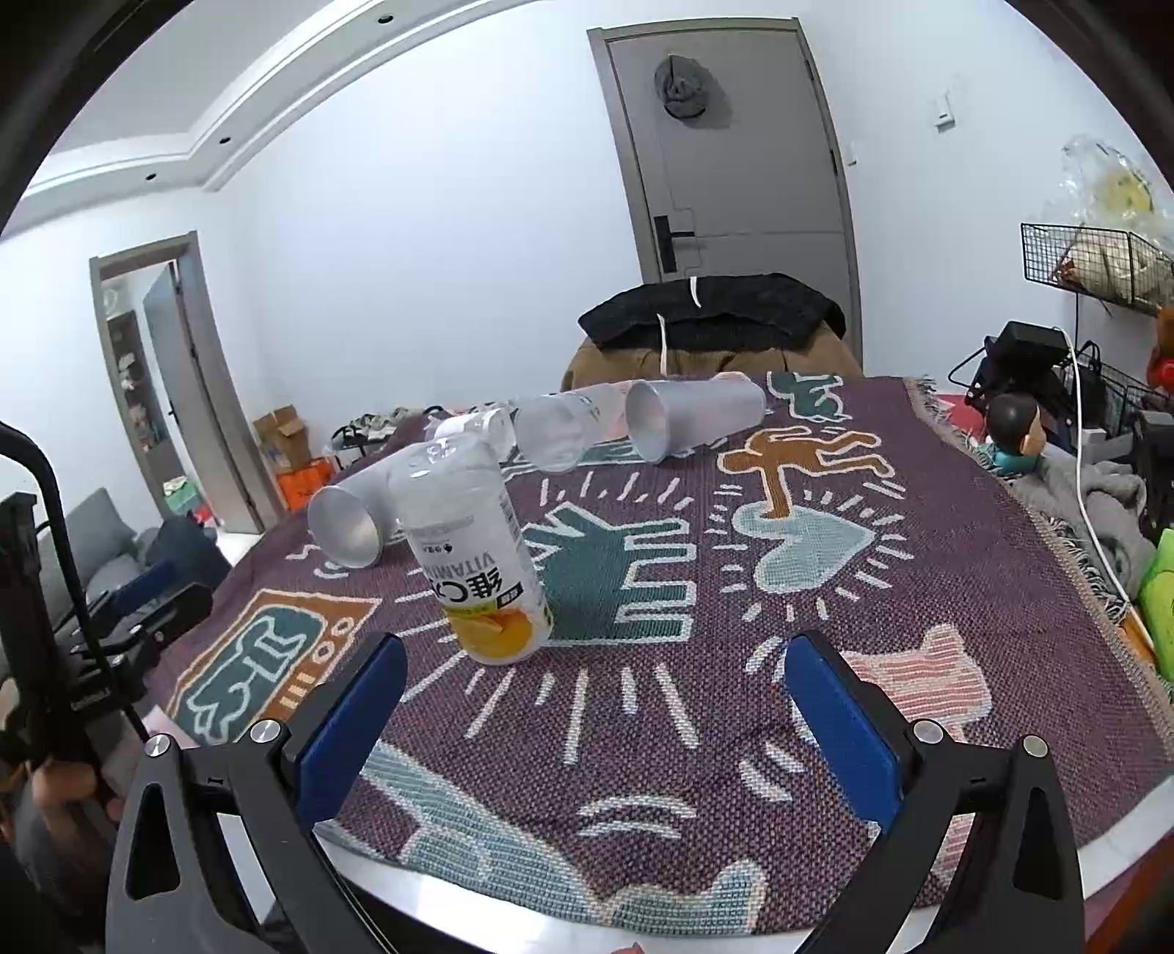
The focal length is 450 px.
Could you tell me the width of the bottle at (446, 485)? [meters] 0.057
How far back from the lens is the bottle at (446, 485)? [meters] 0.211
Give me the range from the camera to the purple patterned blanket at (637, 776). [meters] 0.182
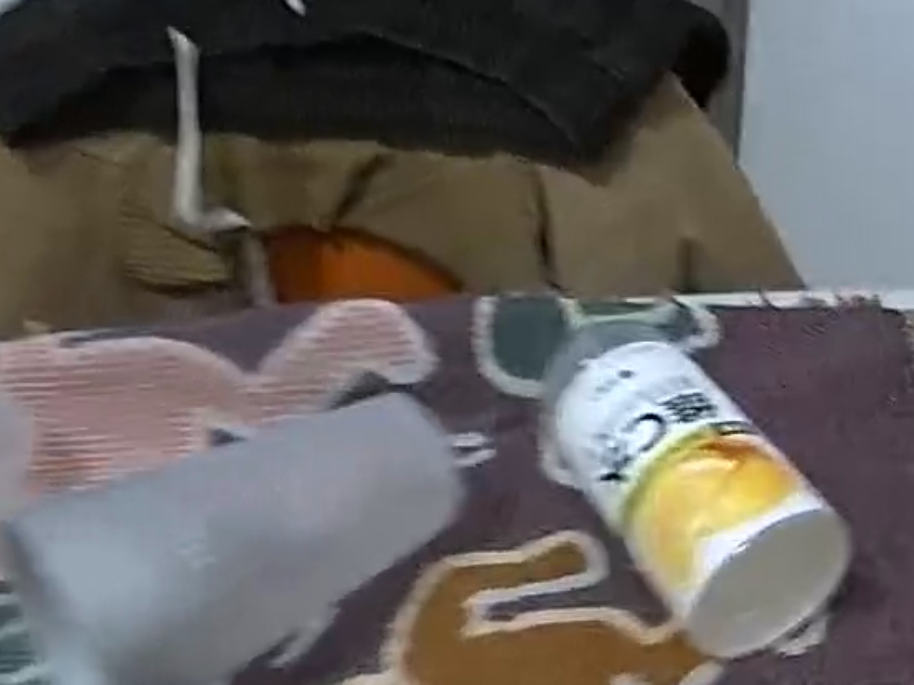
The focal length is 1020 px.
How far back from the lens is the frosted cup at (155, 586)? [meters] 0.286
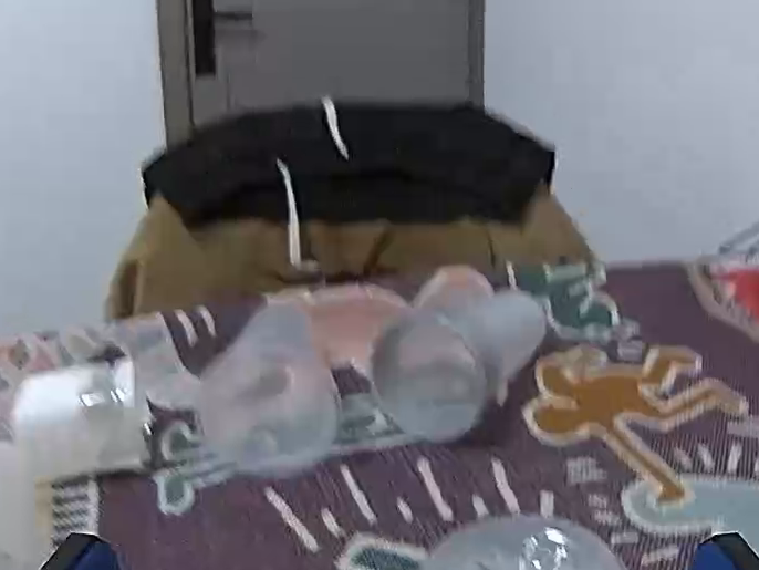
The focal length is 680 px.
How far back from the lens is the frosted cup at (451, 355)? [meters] 0.425
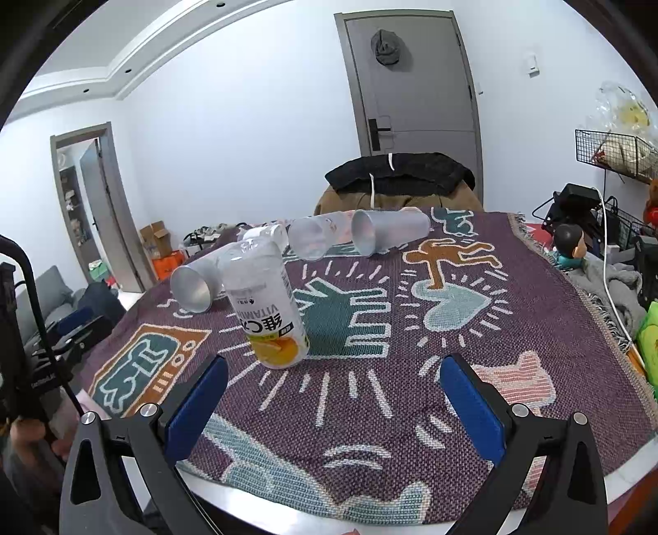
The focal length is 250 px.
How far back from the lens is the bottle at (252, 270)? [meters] 0.207
